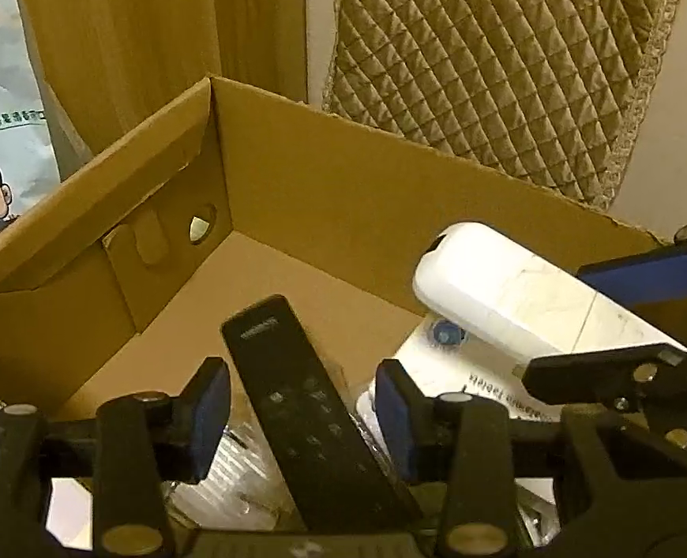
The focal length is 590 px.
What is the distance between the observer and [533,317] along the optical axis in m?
0.19

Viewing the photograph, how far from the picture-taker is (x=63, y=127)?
0.948 ft

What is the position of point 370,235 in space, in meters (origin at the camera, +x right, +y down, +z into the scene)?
(0.016, -0.025, 0.345)

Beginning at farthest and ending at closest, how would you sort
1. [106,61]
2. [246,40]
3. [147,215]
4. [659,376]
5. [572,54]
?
[246,40] → [572,54] → [106,61] → [147,215] → [659,376]

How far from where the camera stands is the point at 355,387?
1.120 feet

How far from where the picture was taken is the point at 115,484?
0.07 meters

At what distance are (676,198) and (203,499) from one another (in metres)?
0.71

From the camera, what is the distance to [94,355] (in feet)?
1.07

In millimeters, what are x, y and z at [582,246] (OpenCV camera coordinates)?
(114, -14, 265)

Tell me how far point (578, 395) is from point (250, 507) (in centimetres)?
16.8

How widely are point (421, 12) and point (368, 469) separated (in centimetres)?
57.7

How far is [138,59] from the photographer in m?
0.57

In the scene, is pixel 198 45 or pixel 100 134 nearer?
pixel 100 134

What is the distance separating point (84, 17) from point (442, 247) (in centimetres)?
45.7

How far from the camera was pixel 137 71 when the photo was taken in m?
0.57

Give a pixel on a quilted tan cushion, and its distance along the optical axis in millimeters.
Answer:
(492, 16), 608 millimeters

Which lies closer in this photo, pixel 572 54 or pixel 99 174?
pixel 99 174

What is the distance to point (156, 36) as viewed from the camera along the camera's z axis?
576 millimetres
